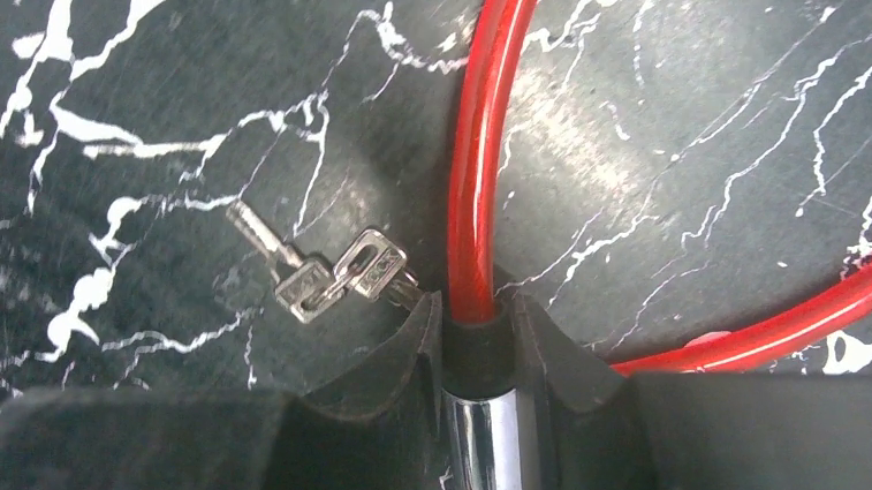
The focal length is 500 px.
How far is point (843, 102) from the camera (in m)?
0.151
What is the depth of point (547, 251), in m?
0.155
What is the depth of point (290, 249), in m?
0.146
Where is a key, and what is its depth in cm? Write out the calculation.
Position in the image: (310, 289)
Edge pixels: (228, 208), (328, 308)
Apparent span = sqrt((328 - 228)^2 + (308 - 208)^2) = 141 px
Actual span ≈ 4.0 cm
Depth = focal length * actual span / apparent span = 500 * 4.0 / 141 = 14.2 cm
